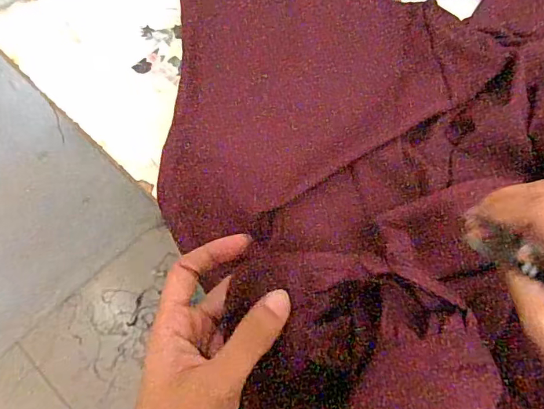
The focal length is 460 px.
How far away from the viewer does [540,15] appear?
50.3 centimetres

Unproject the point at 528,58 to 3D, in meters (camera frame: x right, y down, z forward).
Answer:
(0.281, -0.161, 0.466)

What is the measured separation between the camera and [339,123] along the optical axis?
18.42 inches

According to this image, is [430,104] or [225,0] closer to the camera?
[430,104]

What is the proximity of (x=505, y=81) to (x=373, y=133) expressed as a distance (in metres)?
0.16

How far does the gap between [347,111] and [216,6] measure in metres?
0.20

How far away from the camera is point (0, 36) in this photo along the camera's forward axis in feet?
1.63

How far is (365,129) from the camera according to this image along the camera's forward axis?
463 millimetres

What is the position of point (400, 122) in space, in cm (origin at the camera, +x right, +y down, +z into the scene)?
(13.4, -8.8, 46.2)

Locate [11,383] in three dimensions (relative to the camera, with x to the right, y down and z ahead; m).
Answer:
(-0.520, 0.347, 1.033)

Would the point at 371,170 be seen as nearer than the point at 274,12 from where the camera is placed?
Yes

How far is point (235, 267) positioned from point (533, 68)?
0.40 m

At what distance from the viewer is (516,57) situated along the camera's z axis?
0.47 metres

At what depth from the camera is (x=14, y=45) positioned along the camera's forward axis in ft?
1.62

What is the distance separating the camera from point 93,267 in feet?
3.60

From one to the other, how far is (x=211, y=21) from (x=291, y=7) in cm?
10.2

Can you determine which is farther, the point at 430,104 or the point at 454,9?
the point at 454,9

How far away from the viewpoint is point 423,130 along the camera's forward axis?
459 mm

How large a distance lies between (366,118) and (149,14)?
285mm

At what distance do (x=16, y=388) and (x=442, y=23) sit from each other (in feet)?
3.48

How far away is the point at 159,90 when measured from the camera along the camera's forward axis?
1.607ft
